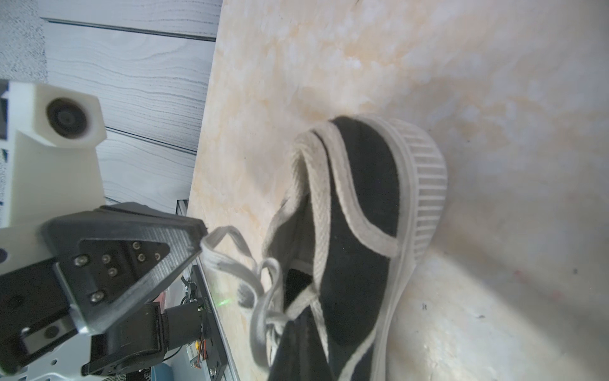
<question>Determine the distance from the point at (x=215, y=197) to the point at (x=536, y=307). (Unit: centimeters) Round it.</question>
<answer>38 centimeters</answer>
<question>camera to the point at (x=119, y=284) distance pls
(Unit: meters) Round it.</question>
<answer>0.12 meters</answer>
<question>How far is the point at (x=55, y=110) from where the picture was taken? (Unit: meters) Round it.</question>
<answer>0.11 meters</answer>
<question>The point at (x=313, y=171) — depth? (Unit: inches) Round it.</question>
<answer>3 inches</answer>
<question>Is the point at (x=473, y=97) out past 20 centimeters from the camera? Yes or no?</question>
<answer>No</answer>
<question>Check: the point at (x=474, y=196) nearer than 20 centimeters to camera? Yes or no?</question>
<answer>Yes</answer>
